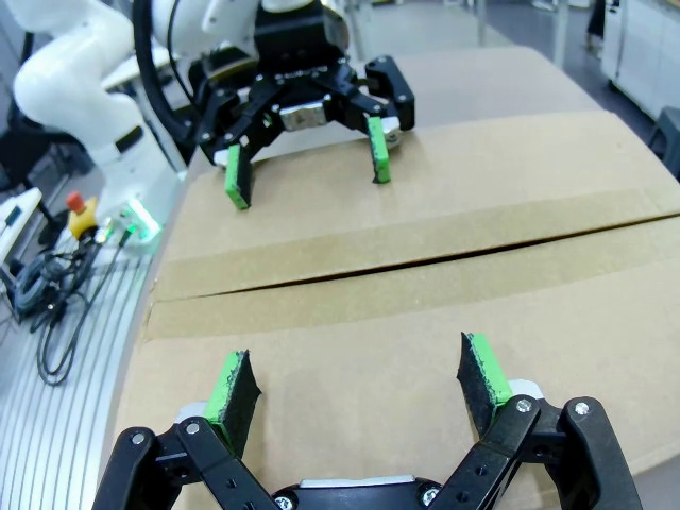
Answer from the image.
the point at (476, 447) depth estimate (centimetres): 7.8
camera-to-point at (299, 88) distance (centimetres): 26.0
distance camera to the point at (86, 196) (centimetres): 238.7
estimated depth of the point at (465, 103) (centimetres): 48.7
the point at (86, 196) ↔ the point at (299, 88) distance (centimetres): 283.0
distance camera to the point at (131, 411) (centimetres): 15.6
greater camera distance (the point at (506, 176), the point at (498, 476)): point at (506, 176)
